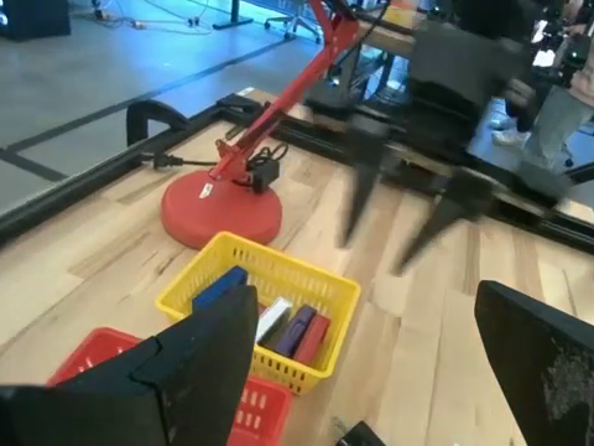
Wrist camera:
Q: What distance separates the spot at pixel 16,266 from the camera?
A: Approximately 40.9cm
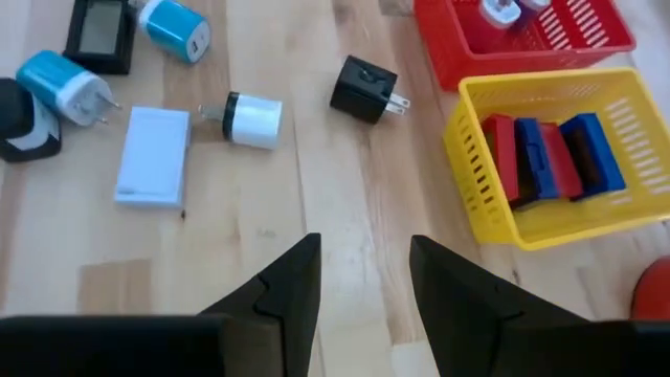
Q: What distance separates the spot at pixel 50,96 from the camera?
A: Approximately 19.4cm
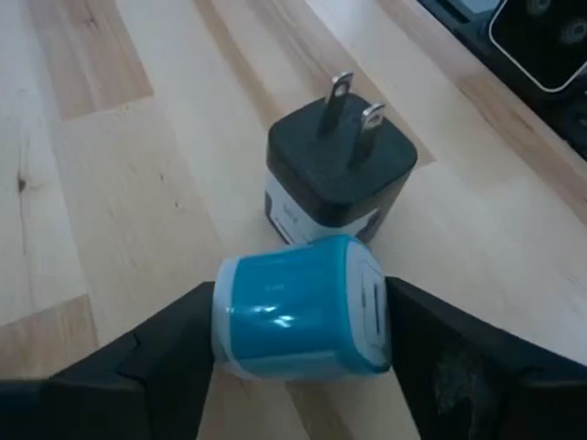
Q: What distance separates the spot at pixel 155,31 from the camera?
A: Approximately 18.0cm
